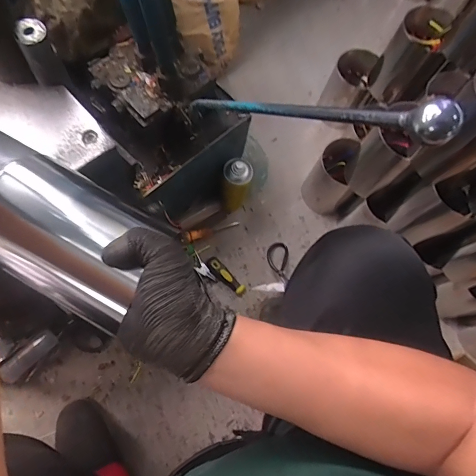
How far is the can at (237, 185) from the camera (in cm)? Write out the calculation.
Edge pixels: (235, 157), (232, 212)
True size ≈ 12.6 cm
Size in pixels = √((235 - 232)² + (212 - 157)²) = 55 px
Focal length ≈ 370 px
Depth = focal length × true size / size in pixels = 370 × 12.6 / 55 = 84.8 cm
